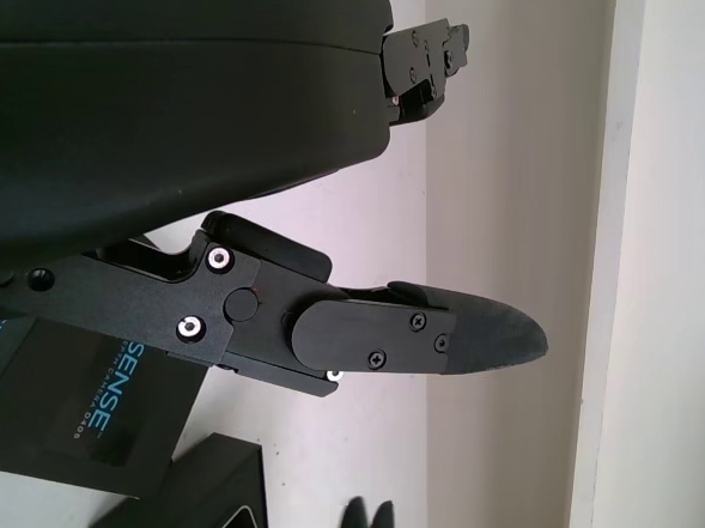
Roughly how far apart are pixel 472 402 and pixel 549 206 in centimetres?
24.5

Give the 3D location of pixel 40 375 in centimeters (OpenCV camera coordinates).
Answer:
(-9.3, 3.3, 13.8)

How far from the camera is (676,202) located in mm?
452

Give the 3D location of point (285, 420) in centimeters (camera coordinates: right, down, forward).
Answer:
(-4.4, 10.3, 31.1)

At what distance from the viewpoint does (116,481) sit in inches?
6.44

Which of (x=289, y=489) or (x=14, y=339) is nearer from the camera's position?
(x=14, y=339)

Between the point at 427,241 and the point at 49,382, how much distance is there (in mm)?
439

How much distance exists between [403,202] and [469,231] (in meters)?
0.09

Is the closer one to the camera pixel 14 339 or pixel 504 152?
pixel 14 339

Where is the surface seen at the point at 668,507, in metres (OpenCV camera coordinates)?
(0.351, 0.270, 0.527)

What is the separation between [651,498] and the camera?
0.53m

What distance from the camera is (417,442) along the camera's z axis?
54.0cm

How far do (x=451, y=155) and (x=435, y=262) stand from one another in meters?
0.12

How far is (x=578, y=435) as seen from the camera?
48.6cm

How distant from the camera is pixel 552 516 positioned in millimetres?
545

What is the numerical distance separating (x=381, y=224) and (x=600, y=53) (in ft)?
0.83

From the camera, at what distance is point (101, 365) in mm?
155

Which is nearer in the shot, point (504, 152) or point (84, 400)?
point (84, 400)

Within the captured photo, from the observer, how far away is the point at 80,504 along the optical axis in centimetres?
19.8

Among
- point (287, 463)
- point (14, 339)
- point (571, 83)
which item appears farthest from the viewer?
point (571, 83)

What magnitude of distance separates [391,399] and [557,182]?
270mm

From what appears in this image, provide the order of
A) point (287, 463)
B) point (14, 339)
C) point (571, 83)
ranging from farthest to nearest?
1. point (571, 83)
2. point (287, 463)
3. point (14, 339)

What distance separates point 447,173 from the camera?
51.0 centimetres
